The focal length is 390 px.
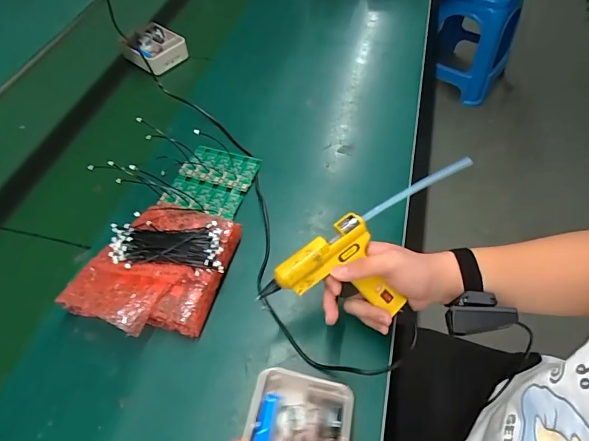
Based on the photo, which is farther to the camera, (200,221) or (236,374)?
(200,221)

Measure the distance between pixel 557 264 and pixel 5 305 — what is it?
72.0 centimetres

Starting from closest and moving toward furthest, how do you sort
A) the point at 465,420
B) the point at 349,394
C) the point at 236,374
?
the point at 349,394
the point at 236,374
the point at 465,420

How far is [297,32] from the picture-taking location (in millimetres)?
906

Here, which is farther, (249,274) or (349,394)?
(249,274)

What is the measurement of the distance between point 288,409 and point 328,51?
2.346ft

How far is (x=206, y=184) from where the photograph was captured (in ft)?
2.10

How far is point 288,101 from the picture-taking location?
0.76 m

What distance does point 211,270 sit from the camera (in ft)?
1.68

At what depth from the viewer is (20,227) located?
621mm

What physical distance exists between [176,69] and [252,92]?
0.664 ft

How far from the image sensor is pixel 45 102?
0.79 meters

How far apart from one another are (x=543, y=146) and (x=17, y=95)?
2.01 m

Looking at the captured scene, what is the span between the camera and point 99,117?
2.337 feet

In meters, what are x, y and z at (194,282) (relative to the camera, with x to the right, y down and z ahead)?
(-0.127, 0.079, 0.506)

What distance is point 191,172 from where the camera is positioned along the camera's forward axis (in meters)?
0.65

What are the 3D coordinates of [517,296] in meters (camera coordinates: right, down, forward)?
(0.259, 0.089, 0.457)

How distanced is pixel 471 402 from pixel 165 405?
0.41 metres

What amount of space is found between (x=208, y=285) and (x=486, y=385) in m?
0.41

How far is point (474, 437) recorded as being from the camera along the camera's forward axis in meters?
0.48

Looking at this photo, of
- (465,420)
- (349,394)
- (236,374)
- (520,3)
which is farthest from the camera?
(520,3)

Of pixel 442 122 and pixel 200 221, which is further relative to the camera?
pixel 442 122

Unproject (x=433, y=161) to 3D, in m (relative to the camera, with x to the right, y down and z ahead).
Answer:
(0.624, -0.264, 1.765)
